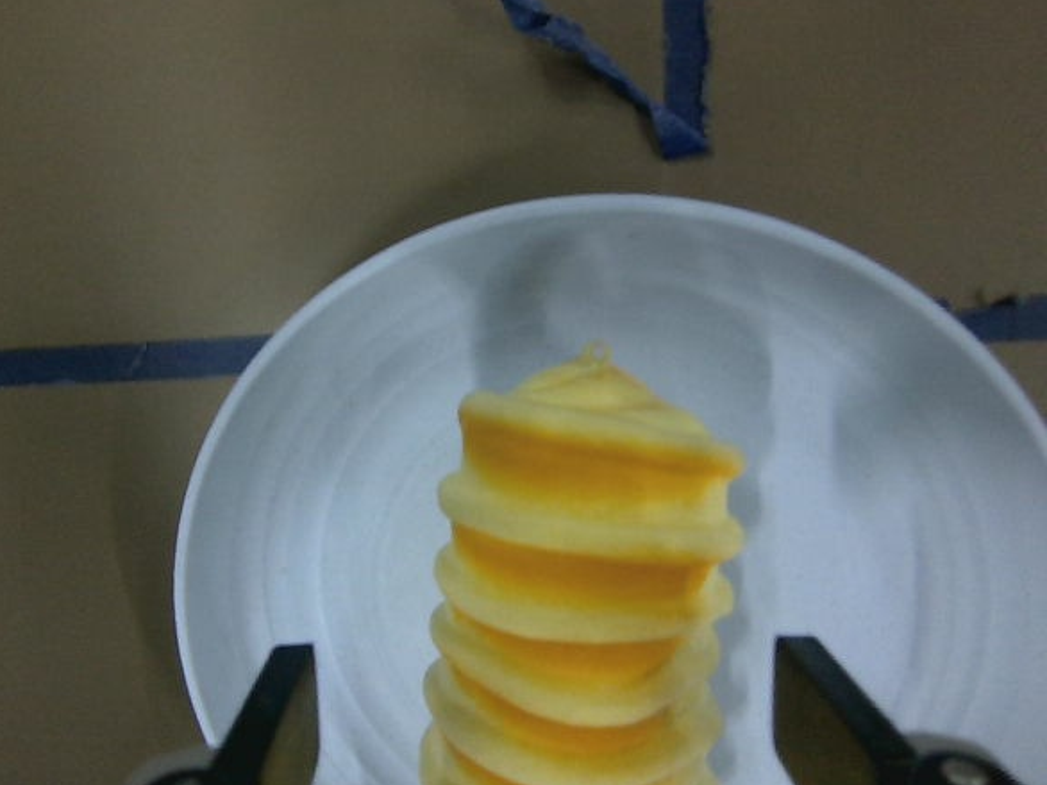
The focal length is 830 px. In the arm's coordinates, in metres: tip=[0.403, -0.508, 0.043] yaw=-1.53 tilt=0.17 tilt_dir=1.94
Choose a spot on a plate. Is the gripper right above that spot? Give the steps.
Plate: at (890, 499)
Where the gripper would land: (540, 665)
Error right in the picture ≈ 0.076 m
Error up in the picture ≈ 0.021 m
Picture right, in the arm's axes = (cos(yaw), sin(yaw)) = (cos(-1.53), sin(-1.53)) = (0.041, -0.999)
Picture up, in the arm's axes = (-sin(yaw), cos(yaw)) = (0.999, 0.041)
Move = error right * picture right + error up * picture up = 0.076 * (0.041, -0.999) + 0.021 * (0.999, 0.041) = (0.024, -0.075) m
Target = tip + move = (0.403, -0.508) + (0.024, -0.075) = (0.427, -0.583) m
Distance to move = sqrt(0.024^2 + (-0.075)^2) = 0.079 m
Lined up (within 0.02 m)? 0.079 >= 0.02, so no
